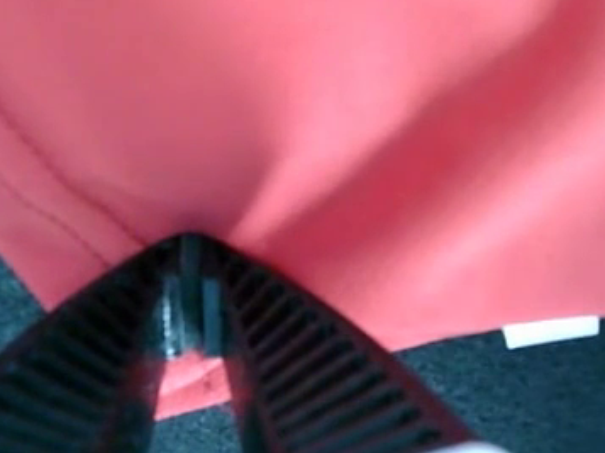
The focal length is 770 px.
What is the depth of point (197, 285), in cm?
12.4
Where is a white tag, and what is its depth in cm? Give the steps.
Pixel: (548, 335)
Endpoints: (504, 338), (598, 324)
Size in pixels = √((598 − 504)² + (338 − 324)²) = 95 px
True size ≈ 1.7 cm
Distance from the camera = focal length × true size / size in pixels = 770 × 1.7 / 95 = 13.8 cm
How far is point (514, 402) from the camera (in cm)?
15.9
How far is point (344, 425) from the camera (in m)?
0.087
